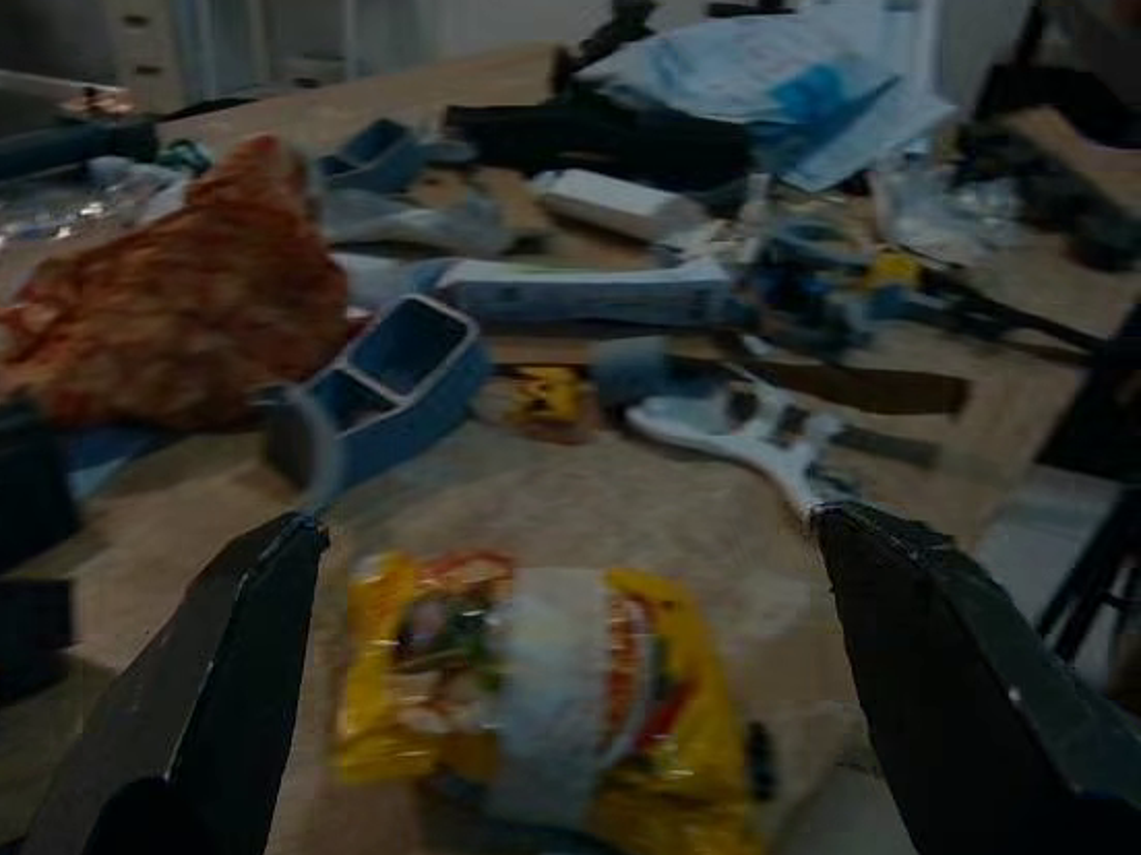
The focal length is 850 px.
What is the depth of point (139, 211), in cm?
50.4
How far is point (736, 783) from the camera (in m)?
0.188
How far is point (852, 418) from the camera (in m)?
0.333
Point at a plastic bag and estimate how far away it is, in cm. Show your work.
Pixel: (565, 690)
Edges: (344, 694), (742, 742)
Span in the image = √((742 - 344)² + (742 - 694)²) = 401 px
Actual span ≈ 9.2 cm
Distance = focal length · actual span / span in the image = 850 · 9.2 / 401 = 19.5 cm
